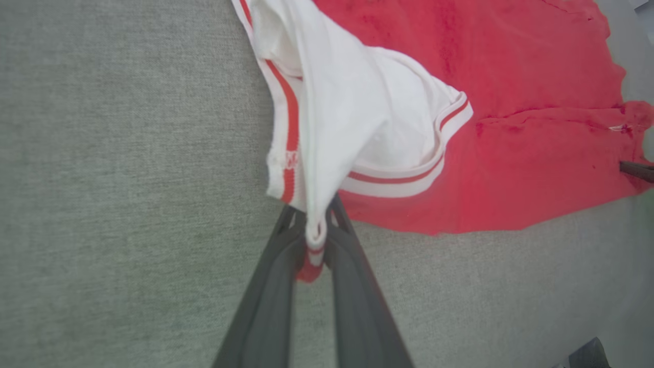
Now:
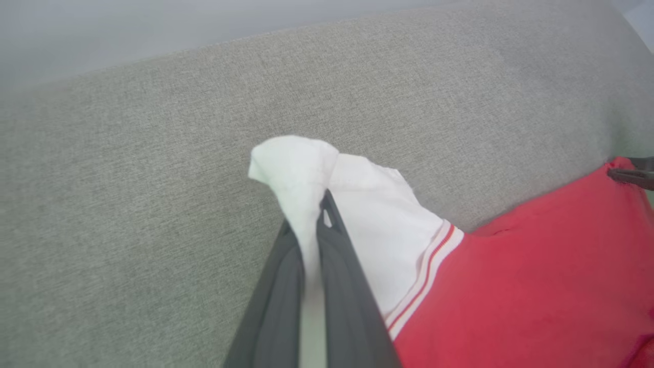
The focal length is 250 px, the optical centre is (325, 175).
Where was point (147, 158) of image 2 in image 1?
out of view
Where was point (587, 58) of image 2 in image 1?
out of view
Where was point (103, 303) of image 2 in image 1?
out of view
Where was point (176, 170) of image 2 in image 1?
out of view
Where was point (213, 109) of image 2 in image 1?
out of view
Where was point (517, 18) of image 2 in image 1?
out of view
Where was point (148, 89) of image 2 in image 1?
out of view
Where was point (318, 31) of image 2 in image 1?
out of view
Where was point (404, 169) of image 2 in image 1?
out of view
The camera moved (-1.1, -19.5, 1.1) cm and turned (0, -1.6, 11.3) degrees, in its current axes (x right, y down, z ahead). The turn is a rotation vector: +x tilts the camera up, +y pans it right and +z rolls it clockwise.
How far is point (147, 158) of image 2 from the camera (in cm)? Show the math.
Same point in image 1: out of view, so can't triangulate
Depth ≈ 16.5 cm
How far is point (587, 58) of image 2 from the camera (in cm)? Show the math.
Same point in image 1: out of view, so can't triangulate
Depth ≈ 31.5 cm
